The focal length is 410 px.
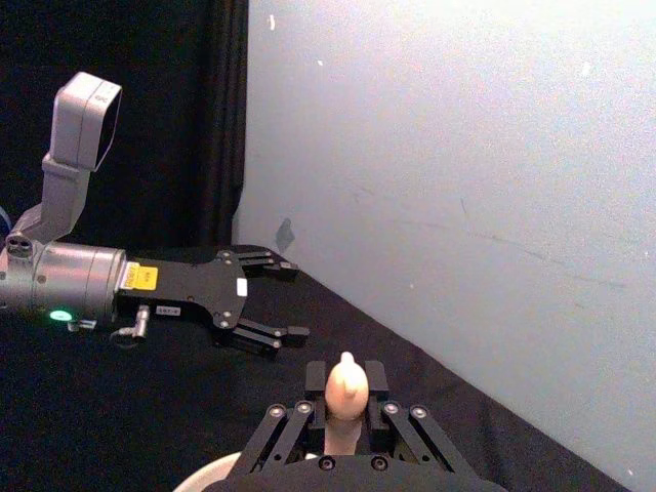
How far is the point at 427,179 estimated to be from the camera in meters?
0.53

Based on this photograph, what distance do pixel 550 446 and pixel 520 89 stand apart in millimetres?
366

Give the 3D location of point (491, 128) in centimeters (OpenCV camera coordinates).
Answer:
(18.7, -13.3, 45.2)

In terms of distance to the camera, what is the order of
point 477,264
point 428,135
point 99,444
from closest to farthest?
1. point 99,444
2. point 477,264
3. point 428,135

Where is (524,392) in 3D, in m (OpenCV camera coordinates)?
(0.220, 0.162, 0.444)

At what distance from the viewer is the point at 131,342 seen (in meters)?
0.30

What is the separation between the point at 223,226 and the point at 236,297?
2.250ft

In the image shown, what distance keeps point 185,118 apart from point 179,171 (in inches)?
4.80

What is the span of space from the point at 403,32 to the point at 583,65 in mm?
247

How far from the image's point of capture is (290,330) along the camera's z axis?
32.0cm

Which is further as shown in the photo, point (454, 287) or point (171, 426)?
point (454, 287)

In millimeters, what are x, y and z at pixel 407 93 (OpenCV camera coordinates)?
(111, -207, 545)

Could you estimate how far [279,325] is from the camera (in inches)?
21.87

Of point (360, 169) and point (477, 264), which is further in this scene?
point (360, 169)

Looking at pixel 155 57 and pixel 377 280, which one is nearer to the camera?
pixel 377 280

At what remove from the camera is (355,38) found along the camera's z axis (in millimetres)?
618

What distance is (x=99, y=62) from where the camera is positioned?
0.80 metres

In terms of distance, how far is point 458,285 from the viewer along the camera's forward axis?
50.3 centimetres

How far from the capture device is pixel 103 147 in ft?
0.76

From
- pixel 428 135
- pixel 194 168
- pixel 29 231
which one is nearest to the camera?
pixel 29 231

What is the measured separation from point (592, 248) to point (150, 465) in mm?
432

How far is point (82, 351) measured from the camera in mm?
435

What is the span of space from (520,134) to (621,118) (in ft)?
0.30
